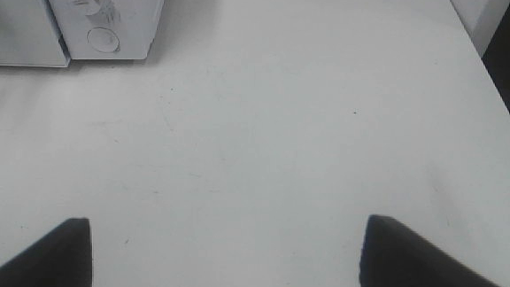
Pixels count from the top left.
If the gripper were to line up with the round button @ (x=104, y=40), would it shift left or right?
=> Left.
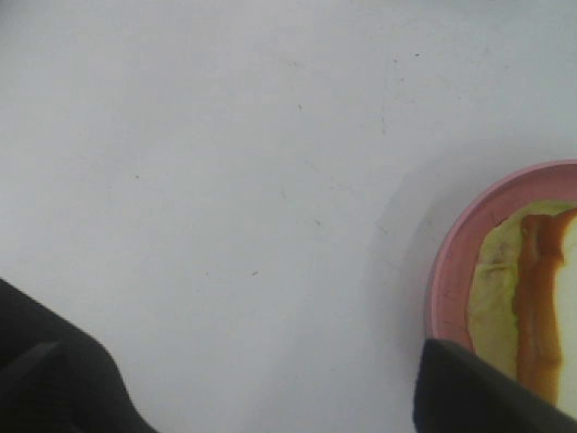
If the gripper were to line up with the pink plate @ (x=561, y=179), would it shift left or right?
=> Right.
